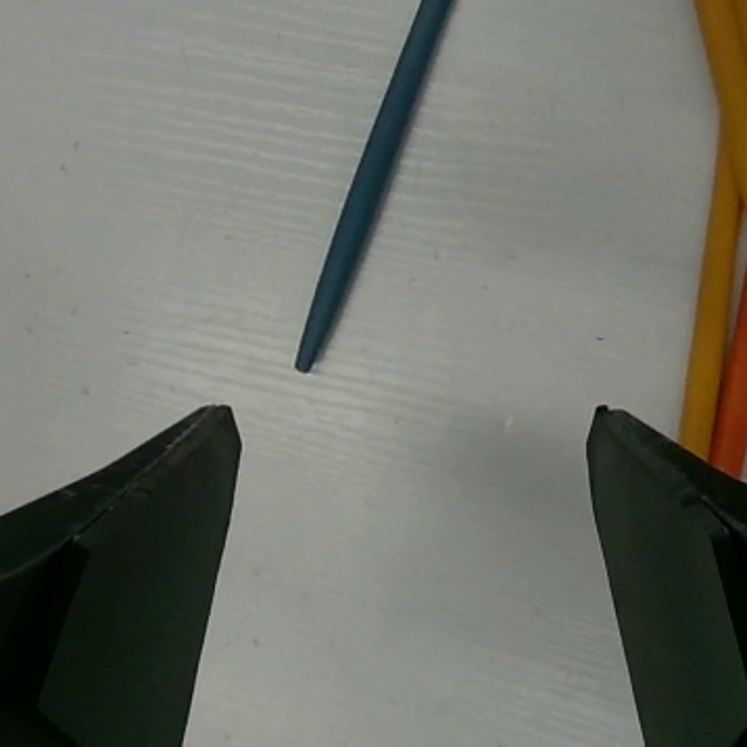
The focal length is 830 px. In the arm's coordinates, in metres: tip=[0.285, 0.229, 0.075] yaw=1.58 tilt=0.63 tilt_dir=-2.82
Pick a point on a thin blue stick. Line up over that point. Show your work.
Thin blue stick: pixel (437, 7)
Spot straight below the gripper: (473, 322)
Offset right in the picture ≈ -0.008 m
Offset up in the picture ≈ 0.078 m
Picture right, in the arm's axes = (cos(yaw), sin(yaw)) = (cos(1.58), sin(1.58)) = (-0.009, 1.000)
Picture up, in the arm's axes = (-sin(yaw), cos(yaw)) = (-1.000, -0.009)
Move = offset right × picture right + offset up × picture up = -0.008 × (-0.009, 1.000) + 0.078 × (-1.000, -0.009) = (-0.078, -0.009) m
Goal = tip + move = (0.285, 0.229) + (-0.078, -0.009) = (0.207, 0.220) m
Length of the move = √((-0.078)² + (-0.009)²) = 0.079 m
Lined up already (within 0.02 m)? 0.079 ≥ 0.02, so no
